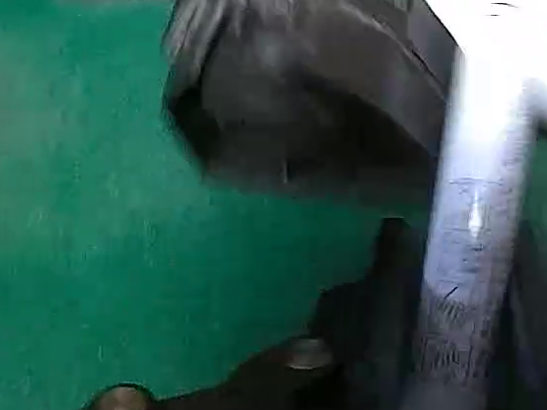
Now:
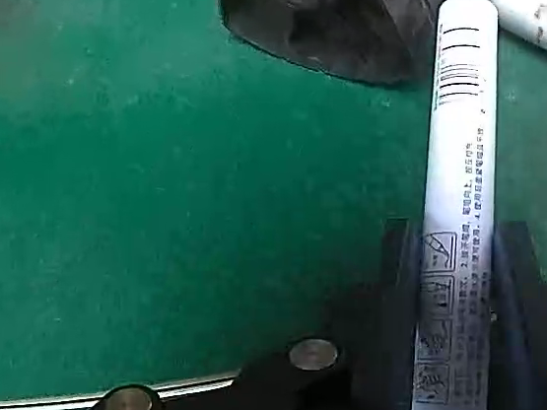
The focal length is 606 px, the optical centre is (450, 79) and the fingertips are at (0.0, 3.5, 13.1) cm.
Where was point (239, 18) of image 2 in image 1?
[204, 162]
